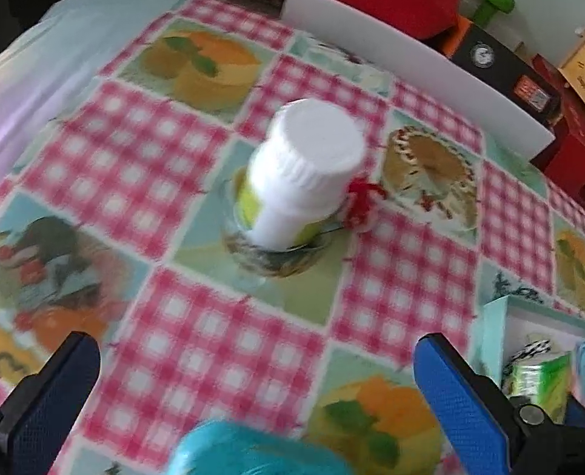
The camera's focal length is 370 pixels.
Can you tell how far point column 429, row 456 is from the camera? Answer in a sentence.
Point column 429, row 456 sits 226 mm from the camera.

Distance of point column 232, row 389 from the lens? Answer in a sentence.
Point column 232, row 389 appears at a camera distance of 213 mm.

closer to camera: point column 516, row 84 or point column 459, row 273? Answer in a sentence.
Between point column 516, row 84 and point column 459, row 273, the one closer to the camera is point column 459, row 273.

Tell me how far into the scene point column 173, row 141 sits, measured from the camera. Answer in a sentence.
Point column 173, row 141 sits 269 mm from the camera.

